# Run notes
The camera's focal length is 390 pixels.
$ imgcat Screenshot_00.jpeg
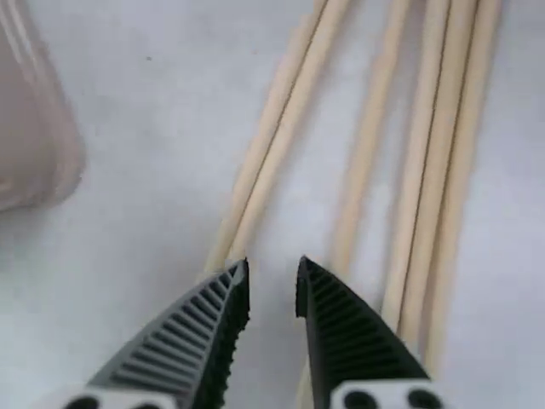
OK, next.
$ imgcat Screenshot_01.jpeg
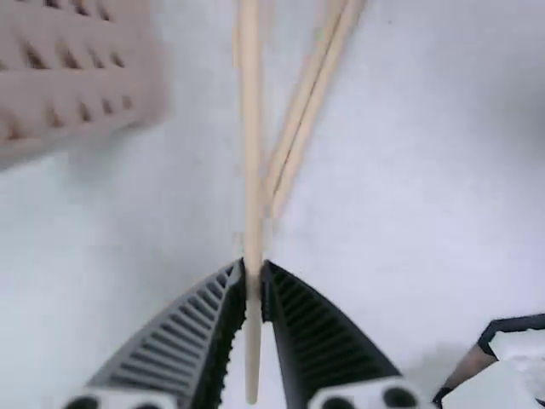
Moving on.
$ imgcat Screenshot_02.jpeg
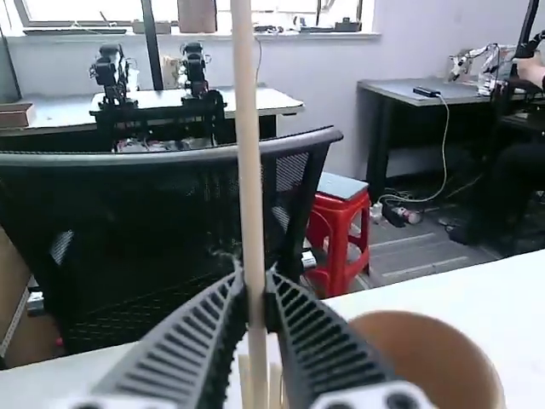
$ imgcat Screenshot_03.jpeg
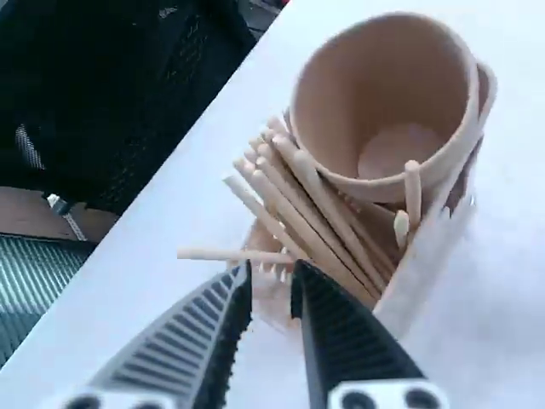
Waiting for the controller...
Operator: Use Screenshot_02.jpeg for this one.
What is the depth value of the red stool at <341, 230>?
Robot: Approximately 1.094 meters.
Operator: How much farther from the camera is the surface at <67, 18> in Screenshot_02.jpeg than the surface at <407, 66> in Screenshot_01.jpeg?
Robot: 1.261 meters.
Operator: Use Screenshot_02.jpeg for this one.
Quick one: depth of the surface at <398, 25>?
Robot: Approximately 1.680 meters.
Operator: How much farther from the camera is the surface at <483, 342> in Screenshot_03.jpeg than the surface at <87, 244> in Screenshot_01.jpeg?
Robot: 0.053 meters.
